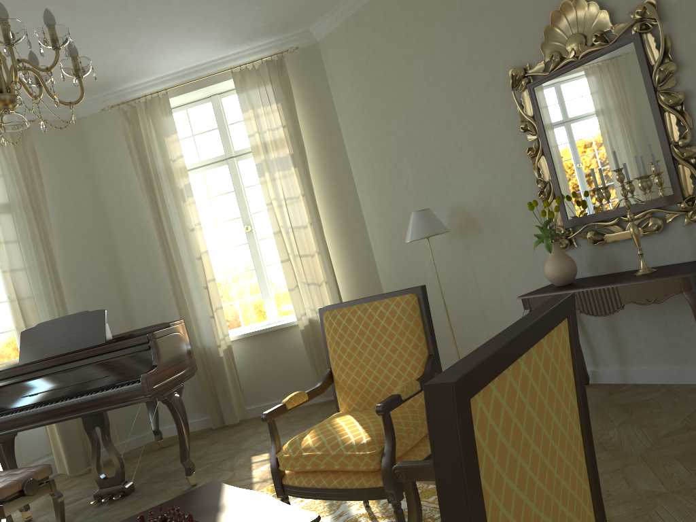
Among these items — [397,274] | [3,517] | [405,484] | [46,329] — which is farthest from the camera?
[397,274]

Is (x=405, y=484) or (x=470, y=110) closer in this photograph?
(x=405, y=484)

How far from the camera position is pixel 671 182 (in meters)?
3.61

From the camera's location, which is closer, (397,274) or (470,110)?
(470,110)

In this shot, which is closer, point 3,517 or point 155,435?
point 3,517

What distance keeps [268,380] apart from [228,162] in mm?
2353

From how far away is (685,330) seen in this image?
377 centimetres

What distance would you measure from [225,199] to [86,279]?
1639 millimetres

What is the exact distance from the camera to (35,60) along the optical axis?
2668 millimetres

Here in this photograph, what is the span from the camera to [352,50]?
18.5 ft

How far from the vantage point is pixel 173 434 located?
6314 mm

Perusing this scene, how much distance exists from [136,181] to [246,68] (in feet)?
5.45

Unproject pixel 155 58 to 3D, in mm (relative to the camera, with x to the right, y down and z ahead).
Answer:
(-1804, -1899, 5662)

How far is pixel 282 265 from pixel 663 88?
3.62 meters

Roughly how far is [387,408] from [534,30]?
119 inches

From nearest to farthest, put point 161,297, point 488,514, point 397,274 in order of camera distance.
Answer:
point 488,514 → point 397,274 → point 161,297

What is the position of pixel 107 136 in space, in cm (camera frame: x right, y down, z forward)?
(-253, -131, 634)

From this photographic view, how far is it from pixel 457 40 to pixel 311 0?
4.71 ft

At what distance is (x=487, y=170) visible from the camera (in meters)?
4.71

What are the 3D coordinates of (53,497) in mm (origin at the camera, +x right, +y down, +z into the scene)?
(-1799, 1442, 3681)

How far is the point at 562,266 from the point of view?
397cm

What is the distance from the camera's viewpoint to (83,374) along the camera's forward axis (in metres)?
4.35

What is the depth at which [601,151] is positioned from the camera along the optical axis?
3.91m
